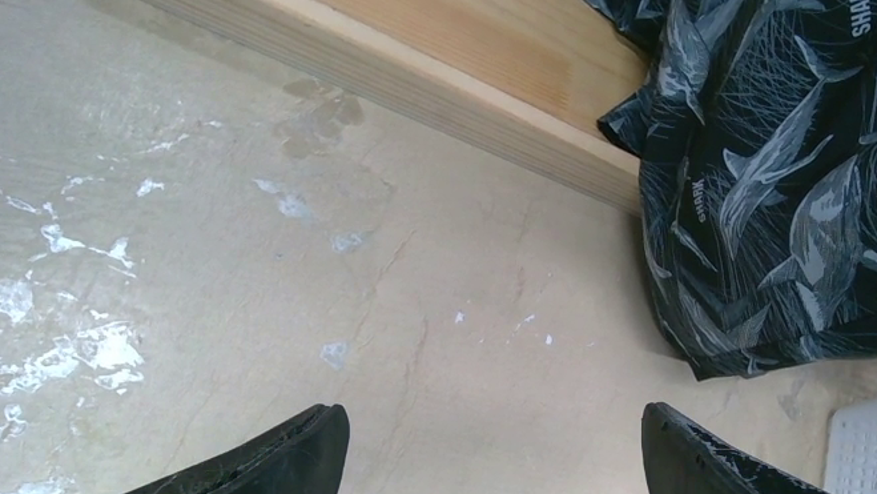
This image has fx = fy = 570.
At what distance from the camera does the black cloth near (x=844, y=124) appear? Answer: 26 centimetres
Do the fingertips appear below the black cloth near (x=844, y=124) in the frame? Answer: yes
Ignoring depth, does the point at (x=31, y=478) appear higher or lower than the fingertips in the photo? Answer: lower
